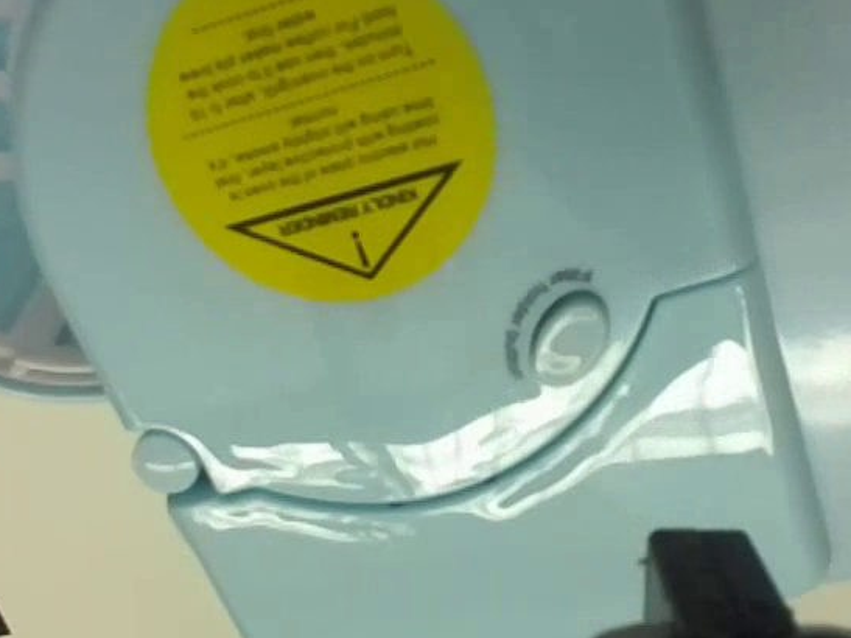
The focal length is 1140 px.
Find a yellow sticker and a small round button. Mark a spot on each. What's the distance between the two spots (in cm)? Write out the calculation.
Yellow sticker: at (322, 133), depth ≈ 21.0 cm
Small round button: at (571, 338), depth ≈ 22.4 cm
Difference in the image plane ≈ 5.9 cm
Depth difference = 22.4 - 21.0 = 1.4 cm
Total distance = √(difference in the image plane² + depth difference²) = √(5.9² + 1.4²) = 6.1 cm
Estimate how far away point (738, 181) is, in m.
0.210
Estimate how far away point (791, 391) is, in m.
0.231
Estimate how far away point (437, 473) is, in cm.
24.6
